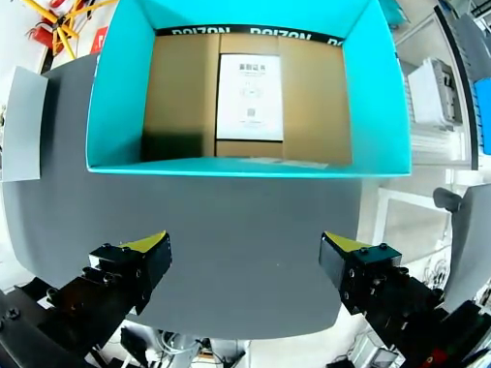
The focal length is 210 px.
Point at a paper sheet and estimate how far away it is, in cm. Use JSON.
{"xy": [250, 95], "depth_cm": 34.7}
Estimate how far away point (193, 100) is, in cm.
34.4
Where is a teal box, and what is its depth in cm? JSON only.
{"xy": [120, 81], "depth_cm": 24.5}
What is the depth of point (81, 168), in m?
0.344
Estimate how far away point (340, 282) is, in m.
0.084
